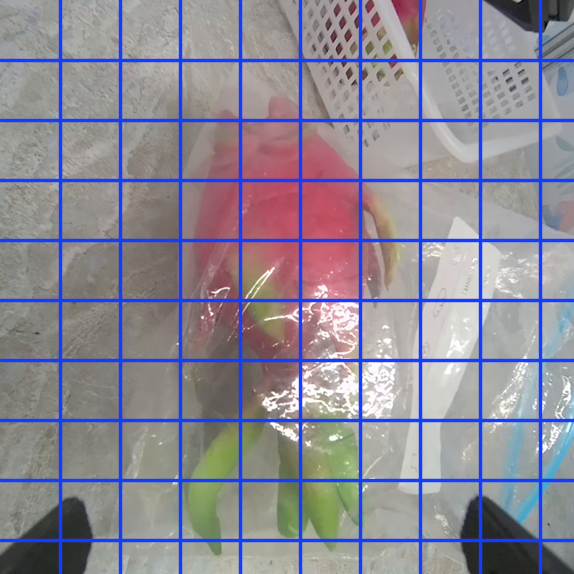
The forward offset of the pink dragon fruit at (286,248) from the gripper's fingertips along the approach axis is 9.5 cm.
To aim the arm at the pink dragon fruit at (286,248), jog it 0.3 cm right and 2.6 cm up.
